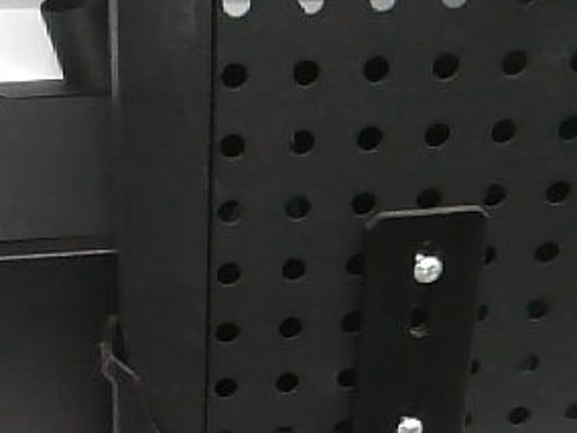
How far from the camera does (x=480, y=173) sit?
241 millimetres

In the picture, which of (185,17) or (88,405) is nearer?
(185,17)

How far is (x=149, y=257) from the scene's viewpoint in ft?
0.749

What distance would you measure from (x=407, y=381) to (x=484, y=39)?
0.086 metres

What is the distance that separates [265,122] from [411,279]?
0.054 metres

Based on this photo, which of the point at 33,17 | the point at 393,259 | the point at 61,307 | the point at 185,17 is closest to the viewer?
the point at 185,17

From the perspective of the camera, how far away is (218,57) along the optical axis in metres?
0.214

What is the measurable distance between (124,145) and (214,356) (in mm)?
59

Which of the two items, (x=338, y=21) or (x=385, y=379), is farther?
(x=385, y=379)

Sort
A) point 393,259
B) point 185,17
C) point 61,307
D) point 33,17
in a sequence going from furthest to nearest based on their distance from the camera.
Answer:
point 33,17 > point 61,307 > point 393,259 > point 185,17

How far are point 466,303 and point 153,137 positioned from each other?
3.50 inches

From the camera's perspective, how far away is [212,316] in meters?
0.238

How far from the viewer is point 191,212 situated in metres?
0.227

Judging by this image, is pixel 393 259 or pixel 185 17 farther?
pixel 393 259

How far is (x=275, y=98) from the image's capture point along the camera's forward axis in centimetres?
22.1

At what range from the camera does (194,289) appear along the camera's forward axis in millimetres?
235

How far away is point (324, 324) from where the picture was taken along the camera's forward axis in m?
0.248

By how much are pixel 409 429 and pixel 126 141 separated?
10.7 centimetres

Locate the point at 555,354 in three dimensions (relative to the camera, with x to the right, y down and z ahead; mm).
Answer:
(68, 36, 268)

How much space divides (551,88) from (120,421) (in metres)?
0.127

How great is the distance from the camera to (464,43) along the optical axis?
227mm

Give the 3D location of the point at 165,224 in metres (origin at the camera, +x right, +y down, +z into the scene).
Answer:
(-0.028, 0.002, 0.226)

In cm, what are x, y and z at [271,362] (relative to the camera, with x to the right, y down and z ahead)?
(-0.4, 3.6, 24.8)
